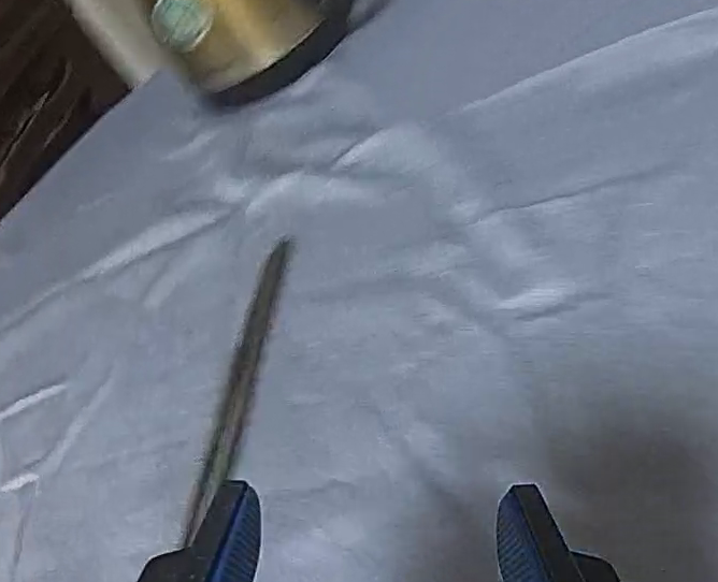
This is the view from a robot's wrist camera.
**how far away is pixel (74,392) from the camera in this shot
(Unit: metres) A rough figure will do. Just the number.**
0.41

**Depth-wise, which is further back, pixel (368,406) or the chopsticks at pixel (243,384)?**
chopsticks at pixel (243,384)

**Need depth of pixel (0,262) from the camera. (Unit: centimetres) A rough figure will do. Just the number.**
62

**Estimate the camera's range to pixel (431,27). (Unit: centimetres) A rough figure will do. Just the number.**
49

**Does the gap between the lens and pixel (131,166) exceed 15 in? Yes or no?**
Yes

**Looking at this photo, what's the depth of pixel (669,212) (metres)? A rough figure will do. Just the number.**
0.28

